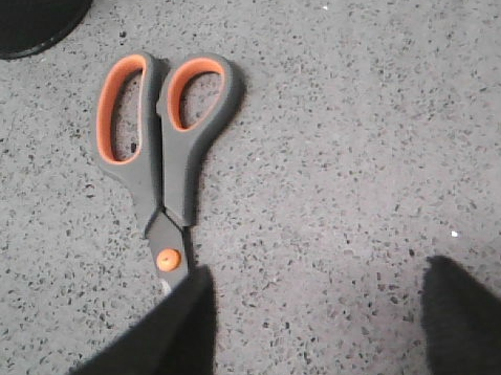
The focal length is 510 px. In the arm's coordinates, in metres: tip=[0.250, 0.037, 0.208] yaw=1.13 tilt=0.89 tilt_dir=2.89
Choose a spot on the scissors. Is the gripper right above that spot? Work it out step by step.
Scissors: at (161, 174)
Where the gripper would land: (383, 359)
Gap right in the image ~ -0.098 m
Gap up in the image ~ 0.088 m
Image right, in the arm's axes = (cos(yaw), sin(yaw)) = (cos(1.13), sin(1.13)) = (0.427, 0.904)
Image up, in the arm's axes = (-sin(yaw), cos(yaw)) = (-0.904, 0.427)
Move = gap right * image right + gap up * image up = -0.098 * (0.427, 0.904) + 0.088 * (-0.904, 0.427) = (-0.121, -0.051) m
New position = tip + move = (0.250, 0.037) + (-0.121, -0.051) = (0.129, -0.014) m
Length of the move = sqrt((-0.121)**2 + (-0.051)**2) = 0.131 m
Lined up (within 0.02 m)? 0.131 >= 0.02, so no
